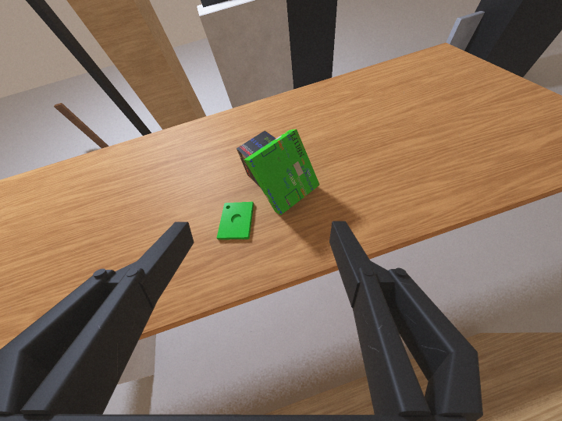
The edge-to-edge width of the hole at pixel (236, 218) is 2.2cm.
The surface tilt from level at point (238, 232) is 0°.
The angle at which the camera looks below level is 57°.
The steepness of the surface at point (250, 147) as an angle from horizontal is 0°.
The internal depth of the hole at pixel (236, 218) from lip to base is 0.4cm.
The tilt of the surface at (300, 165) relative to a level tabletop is 60°.
